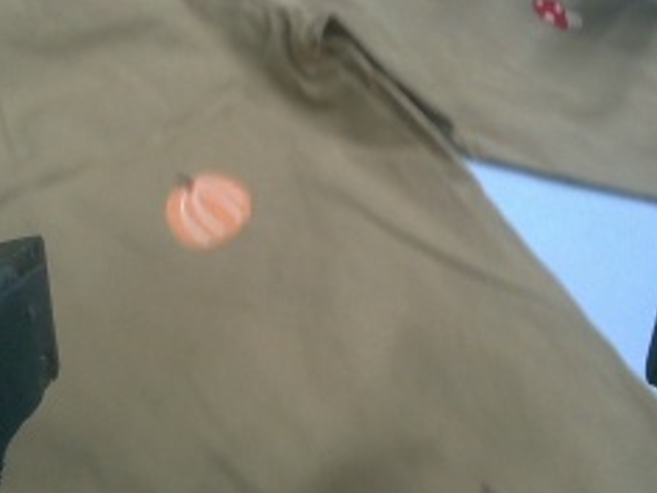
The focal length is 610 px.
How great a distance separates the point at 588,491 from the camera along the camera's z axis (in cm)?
15.9

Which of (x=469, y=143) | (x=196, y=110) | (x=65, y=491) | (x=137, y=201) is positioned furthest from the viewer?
(x=469, y=143)

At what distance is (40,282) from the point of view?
80 mm

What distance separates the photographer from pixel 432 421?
0.160m

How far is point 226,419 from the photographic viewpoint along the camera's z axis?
14.9cm

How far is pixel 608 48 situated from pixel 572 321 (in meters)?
0.162

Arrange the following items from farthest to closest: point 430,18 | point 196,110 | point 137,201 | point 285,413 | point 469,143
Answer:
point 430,18 → point 469,143 → point 196,110 → point 137,201 → point 285,413

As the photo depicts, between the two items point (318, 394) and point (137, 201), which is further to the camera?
point (137, 201)

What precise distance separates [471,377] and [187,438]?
3.10 inches

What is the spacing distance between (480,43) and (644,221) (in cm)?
10.3

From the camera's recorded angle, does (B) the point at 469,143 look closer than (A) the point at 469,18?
Yes

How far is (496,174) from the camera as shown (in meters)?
0.222

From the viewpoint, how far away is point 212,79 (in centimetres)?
21.4

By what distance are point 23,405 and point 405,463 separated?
0.101 meters

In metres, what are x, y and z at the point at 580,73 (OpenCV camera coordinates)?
(0.111, -0.076, 0.272)

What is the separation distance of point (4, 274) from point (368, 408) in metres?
0.107

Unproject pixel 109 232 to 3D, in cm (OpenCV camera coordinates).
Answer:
(-6.3, -0.4, 17.1)

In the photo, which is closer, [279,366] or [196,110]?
[279,366]

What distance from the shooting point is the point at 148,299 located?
0.163 m

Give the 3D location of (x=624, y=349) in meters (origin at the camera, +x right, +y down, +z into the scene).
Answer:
(0.090, 0.031, 0.189)

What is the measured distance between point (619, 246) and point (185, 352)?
152 mm

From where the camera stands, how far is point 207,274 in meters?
0.171

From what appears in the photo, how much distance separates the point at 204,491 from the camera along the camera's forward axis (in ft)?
0.453
